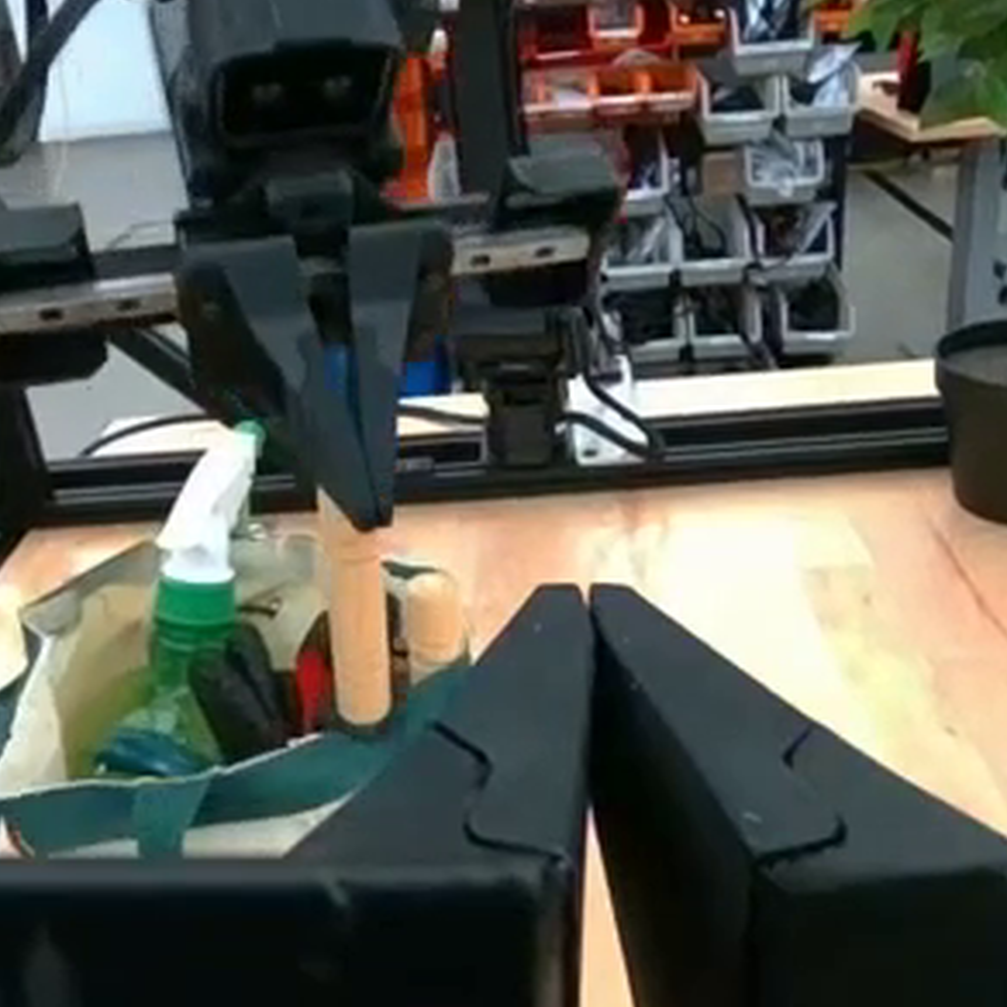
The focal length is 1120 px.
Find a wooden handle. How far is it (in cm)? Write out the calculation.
Pixel: (436, 598)
Opposite edges: (434, 574), (434, 670)
Apparent size = 670 - 574 = 96 px
Actual size: about 3.2 cm
Depth = focal length * actual size / apparent size = 1120 * 3.2 / 96 = 37.3 cm
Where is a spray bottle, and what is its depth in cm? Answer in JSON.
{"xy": [160, 743], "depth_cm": 37.3}
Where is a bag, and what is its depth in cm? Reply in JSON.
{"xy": [243, 808], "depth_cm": 33.1}
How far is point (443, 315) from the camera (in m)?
0.322
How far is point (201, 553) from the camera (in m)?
0.394
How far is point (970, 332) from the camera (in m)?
0.708
